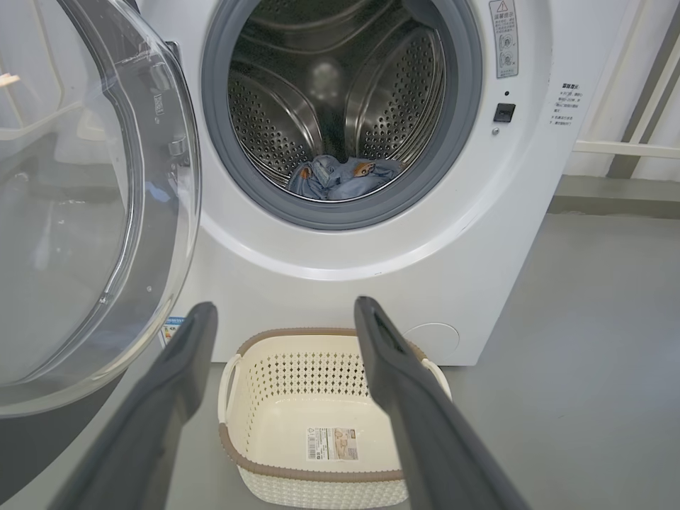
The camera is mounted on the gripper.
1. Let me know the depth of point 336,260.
51.6 cm.
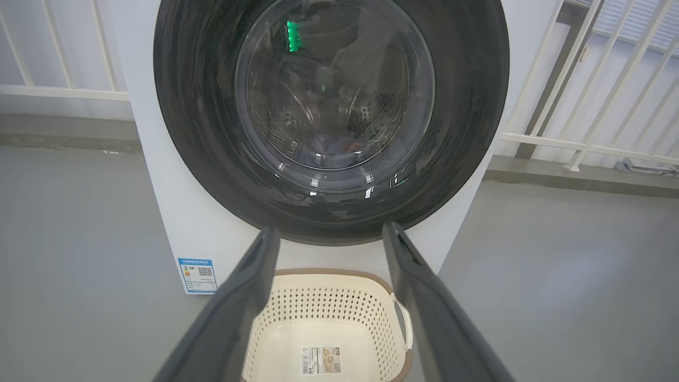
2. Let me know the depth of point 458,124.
37.6 cm.
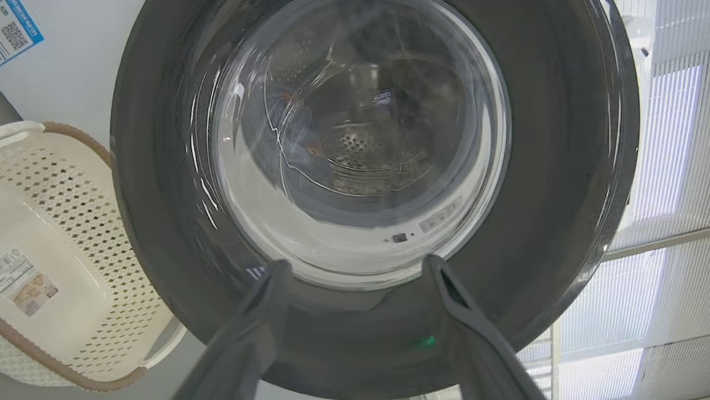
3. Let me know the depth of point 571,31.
21.9 cm.
